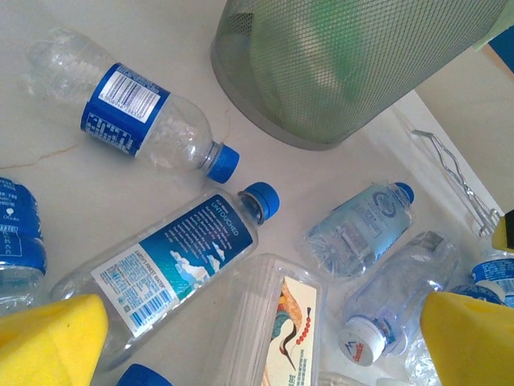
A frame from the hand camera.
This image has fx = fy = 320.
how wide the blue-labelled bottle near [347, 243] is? 5.4 cm
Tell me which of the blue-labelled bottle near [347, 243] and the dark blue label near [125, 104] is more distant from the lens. the blue-labelled bottle
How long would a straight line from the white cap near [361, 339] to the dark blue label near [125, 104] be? 23.7 cm
